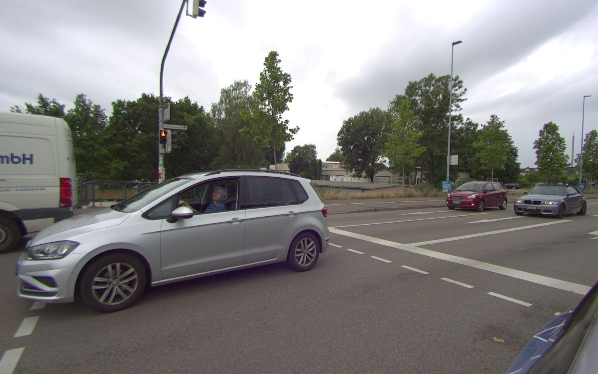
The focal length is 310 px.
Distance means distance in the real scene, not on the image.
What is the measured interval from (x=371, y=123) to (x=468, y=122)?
48.4ft

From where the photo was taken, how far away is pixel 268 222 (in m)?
4.50

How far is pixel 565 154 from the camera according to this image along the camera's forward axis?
123 feet

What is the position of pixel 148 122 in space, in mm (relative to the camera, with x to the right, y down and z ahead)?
(-17589, -7054, 37149)

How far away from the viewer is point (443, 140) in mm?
43513

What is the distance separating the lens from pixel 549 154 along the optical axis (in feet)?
122

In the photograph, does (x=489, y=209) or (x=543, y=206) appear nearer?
(x=543, y=206)

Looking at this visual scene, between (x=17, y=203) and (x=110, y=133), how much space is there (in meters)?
32.6

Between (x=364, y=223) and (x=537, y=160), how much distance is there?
3879 centimetres

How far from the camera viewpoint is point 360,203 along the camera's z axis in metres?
16.5

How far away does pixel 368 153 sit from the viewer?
53.4m

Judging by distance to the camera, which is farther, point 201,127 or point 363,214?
point 201,127

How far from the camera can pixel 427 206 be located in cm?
1706

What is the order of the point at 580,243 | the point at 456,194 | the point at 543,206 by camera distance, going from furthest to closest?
the point at 456,194 > the point at 543,206 > the point at 580,243

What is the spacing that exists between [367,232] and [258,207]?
5.03m

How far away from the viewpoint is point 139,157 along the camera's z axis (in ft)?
114

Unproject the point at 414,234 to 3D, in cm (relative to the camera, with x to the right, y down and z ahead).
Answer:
(328, 135, 849)

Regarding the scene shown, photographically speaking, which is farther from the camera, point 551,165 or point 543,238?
point 551,165

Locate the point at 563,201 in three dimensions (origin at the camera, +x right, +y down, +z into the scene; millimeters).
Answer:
(11145, 708, 12824)

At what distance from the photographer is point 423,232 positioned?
8927 millimetres

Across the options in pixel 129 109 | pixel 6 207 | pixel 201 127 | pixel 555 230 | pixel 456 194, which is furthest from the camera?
pixel 201 127

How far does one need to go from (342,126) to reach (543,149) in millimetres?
28738

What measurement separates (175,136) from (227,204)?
1423 inches
